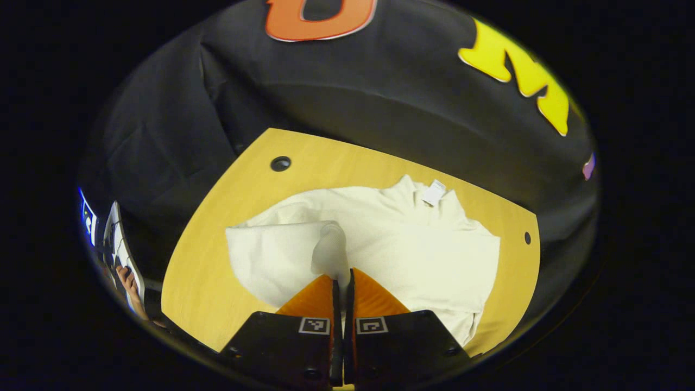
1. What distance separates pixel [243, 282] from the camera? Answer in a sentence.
The range from the camera to pixel [243, 282] is 0.217 m.
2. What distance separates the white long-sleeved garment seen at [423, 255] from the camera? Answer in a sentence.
The range from the camera to the white long-sleeved garment seen at [423, 255] is 0.303 m.
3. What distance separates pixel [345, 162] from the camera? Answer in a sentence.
The range from the camera to pixel [345, 162] is 0.448 m.
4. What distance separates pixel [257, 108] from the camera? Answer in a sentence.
The range from the camera to pixel [257, 108] is 0.412 m.
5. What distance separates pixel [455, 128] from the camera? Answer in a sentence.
The range from the camera to pixel [455, 128] is 0.291 m.
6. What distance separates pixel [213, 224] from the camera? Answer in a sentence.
The range from the camera to pixel [213, 224] is 0.308 m.
